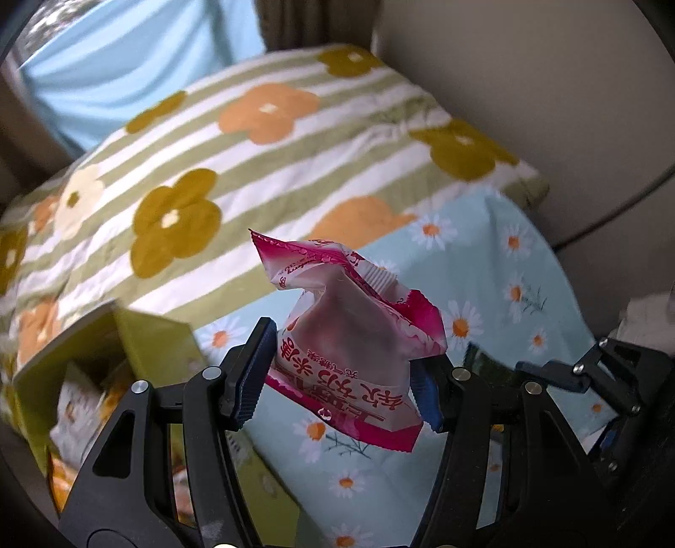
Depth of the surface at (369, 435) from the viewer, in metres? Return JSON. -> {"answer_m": 0.104}
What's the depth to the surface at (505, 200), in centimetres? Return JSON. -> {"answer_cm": 32.1}
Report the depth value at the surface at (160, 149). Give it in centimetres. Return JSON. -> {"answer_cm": 58.2}
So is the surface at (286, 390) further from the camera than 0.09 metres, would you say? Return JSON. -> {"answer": true}
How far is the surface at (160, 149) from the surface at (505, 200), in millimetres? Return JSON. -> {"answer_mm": 851}
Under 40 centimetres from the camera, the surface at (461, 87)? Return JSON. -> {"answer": false}
